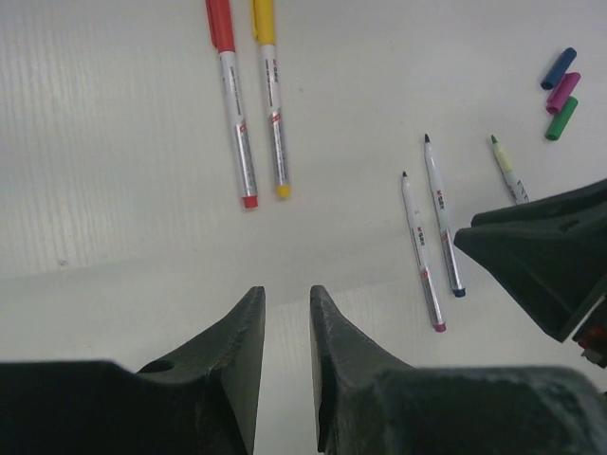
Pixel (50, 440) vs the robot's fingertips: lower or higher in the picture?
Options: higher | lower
lower
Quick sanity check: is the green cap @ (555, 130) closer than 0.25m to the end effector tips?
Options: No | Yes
No
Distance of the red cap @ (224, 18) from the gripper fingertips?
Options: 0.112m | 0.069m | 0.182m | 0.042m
0.182m
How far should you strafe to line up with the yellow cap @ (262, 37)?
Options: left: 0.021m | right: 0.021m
left: 0.021m
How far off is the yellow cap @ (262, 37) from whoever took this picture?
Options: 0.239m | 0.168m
0.239m
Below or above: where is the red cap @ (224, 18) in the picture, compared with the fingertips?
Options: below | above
above
